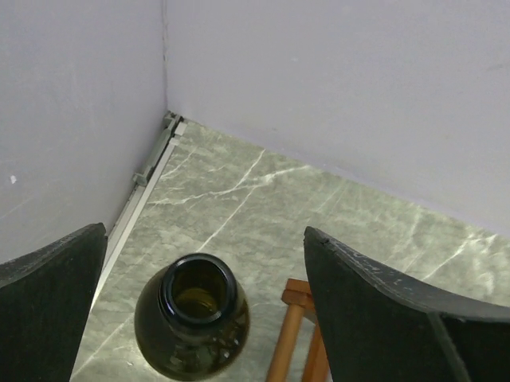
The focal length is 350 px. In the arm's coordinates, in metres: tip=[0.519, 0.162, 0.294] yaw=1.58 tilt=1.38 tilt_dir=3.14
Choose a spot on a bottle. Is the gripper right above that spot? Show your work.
Bottle: at (185, 358)
Spot straight below the gripper: (190, 319)
Gap right in the picture: about -0.004 m
Gap up in the picture: about -0.047 m
Picture right, in the arm's axes = (cos(yaw), sin(yaw)) = (cos(1.58), sin(1.58)) = (-0.009, 1.000)
Picture up, in the arm's axes = (-sin(yaw), cos(yaw)) = (-1.000, -0.009)
Move = gap right * picture right + gap up * picture up = -0.004 * (-0.009, 1.000) + (-0.047) * (-1.000, -0.009) = (0.047, -0.004) m
New position = tip + move = (0.519, 0.162) + (0.047, -0.004) = (0.566, 0.158) m
Distance to move = sqrt(0.047^2 + (-0.004)^2) = 0.047 m
Lined up (within 0.02 m)? 0.047 >= 0.02, so no
